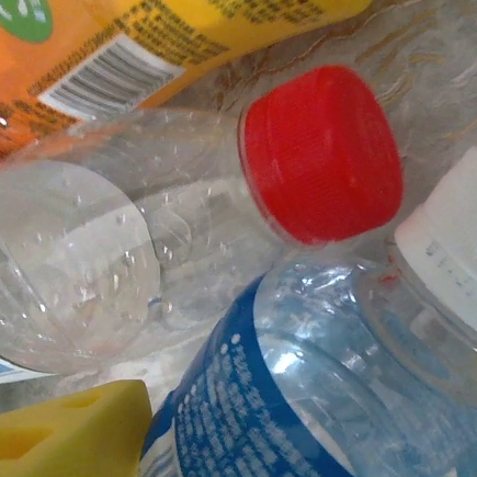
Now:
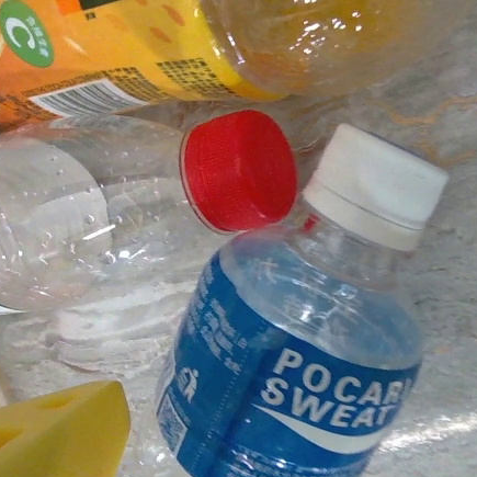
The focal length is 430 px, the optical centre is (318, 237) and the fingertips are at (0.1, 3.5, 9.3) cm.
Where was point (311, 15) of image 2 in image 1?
out of view
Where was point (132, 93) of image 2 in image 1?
[159, 52]
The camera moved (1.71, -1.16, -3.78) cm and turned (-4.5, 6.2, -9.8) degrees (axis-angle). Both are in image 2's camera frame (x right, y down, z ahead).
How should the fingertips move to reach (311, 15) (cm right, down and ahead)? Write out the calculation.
In image 1: out of view, so can't triangulate
Estimated depth ≈ 9.6 cm
Right of the camera = (x - centre x) * depth / focal length = (311 - 318) * 9.6 / 430 = -0.2 cm
Down from the camera = (y - centre y) * depth / focal length = (15 - 237) * 9.6 / 430 = -5.0 cm
Offset = (right, down, depth) - fingertips = (-0.2, -5.0, 9.6) - (0.1, 3.5, 9.3) = (-0.3, -8.5, 0.3) cm
Between the fingers? no
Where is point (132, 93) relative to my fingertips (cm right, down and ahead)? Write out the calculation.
In image 1: (159, 52)
Lens distortion: small
Corrected for the turn = (159, 52) rotated by (4.5, -6.2, 9.8) degrees = (136, -30)
Disparity in y = -30 - 93 = -123 px
Pixels from centre = -30 - 237 = -267 px
Depth = (focal length * move down - pixels from centre * move ahead) / disparity = (430 * (-1.16) - (-267) * (-3.78)) / (-123) = (-498.8 - 1009.26) / (-123) = -1508.06 / (-123) = 12.3 cm
Right of the camera = (x - centre x) * depth / focal length = (132 - 318) * 12.3 / 430 = -5.3 cm
Down from the camera = (y - centre y) * depth / focal length = (93 - 237) * 12.3 / 430 = -4.1 cm
Offset = (right, down, depth) - fingertips = (-5.3, -4.1, 12.3) - (0.1, 3.5, 9.3) = (-5.4, -7.6, 3.0) cm
Between the fingers? no
